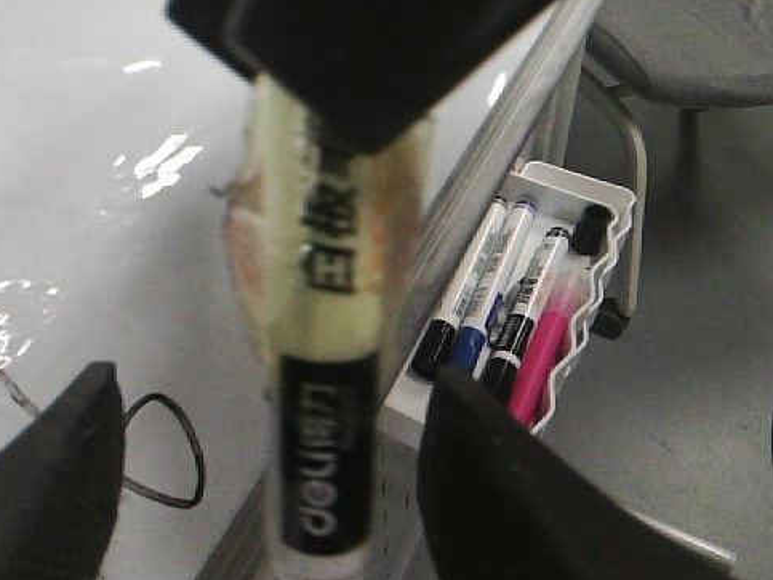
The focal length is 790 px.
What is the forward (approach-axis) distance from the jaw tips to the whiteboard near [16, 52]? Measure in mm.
104
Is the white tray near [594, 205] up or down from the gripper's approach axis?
down
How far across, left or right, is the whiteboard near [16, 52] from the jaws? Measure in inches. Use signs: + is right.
-2.5
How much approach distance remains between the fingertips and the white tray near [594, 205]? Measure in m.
0.376
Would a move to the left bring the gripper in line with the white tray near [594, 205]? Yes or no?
no
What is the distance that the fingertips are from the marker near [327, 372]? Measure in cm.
2.5
